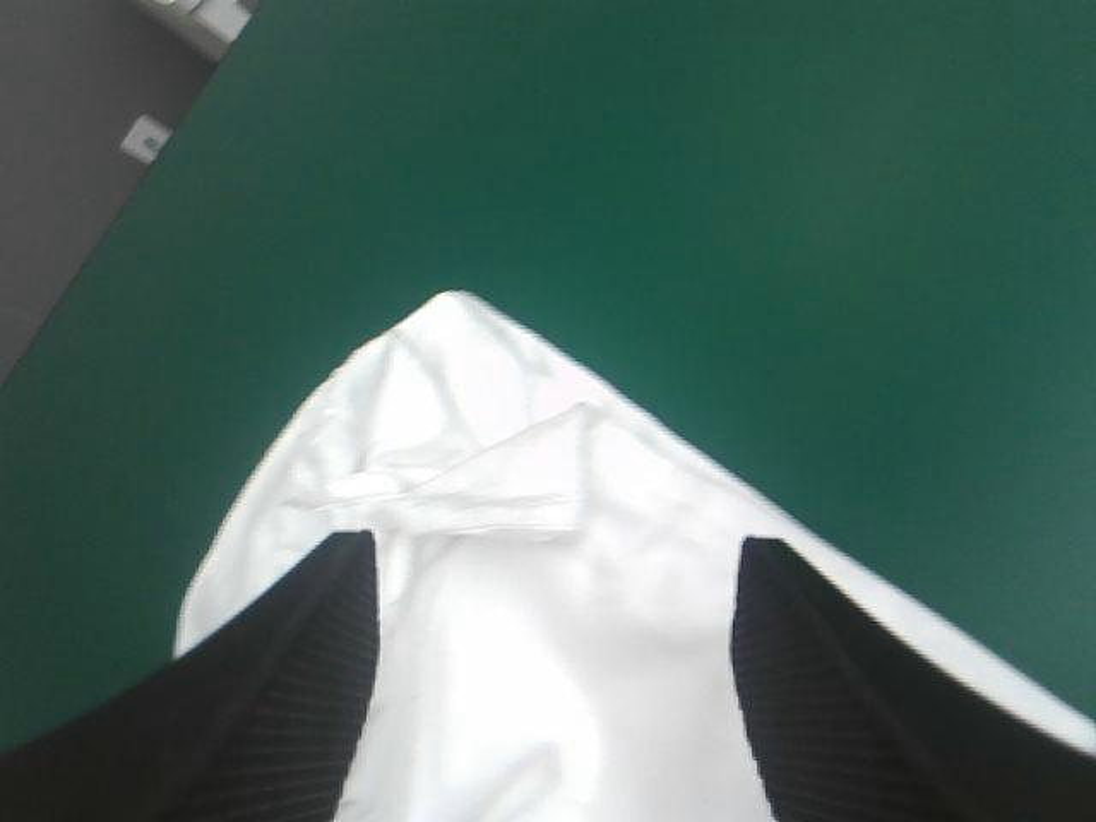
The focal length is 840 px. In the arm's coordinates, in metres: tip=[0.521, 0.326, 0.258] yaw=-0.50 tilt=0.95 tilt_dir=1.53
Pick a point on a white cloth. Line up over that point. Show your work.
White cloth: pixel (560, 538)
Going straight down, the gripper lands at: (845, 696)
Error right in the image ≈ -0.091 m
Error up in the image ≈ 0.055 m
Image right, in the arm's axes = (cos(yaw), sin(yaw)) = (cos(-0.50), sin(-0.50)) = (0.878, -0.479)
Image up, in the arm's axes = (-sin(yaw), cos(yaw)) = (0.479, 0.878)
Move = error right × image right + error up × image up = -0.091 × (0.878, -0.479) + 0.055 × (0.479, 0.878) = (-0.054, 0.092) m
Target = tip + move = (0.521, 0.326) + (-0.054, 0.092) = (0.467, 0.418) m
Length of the move = √((-0.054)² + 0.092²) = 0.107 m
Lined up already (within 0.02 m)? 0.107 ≥ 0.02, so no
